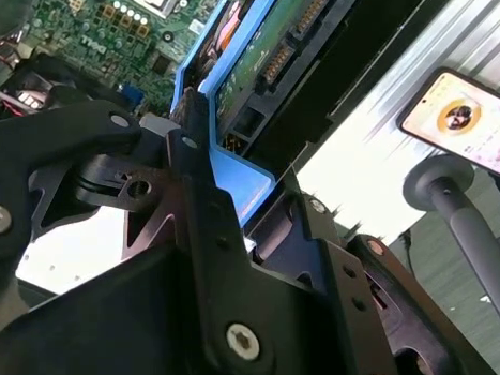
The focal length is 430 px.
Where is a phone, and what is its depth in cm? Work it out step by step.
Pixel: (458, 115)
Endpoints: (458, 155), (491, 89)
Size in the image = √((491 − 458)² + (155 − 89)²) = 74 px
True size ≈ 7.9 cm
Depth = focal length × true size / size in the image = 430 × 7.9 / 74 = 45.9 cm
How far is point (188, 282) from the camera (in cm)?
7.6
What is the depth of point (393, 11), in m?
0.116
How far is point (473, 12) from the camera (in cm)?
41.0
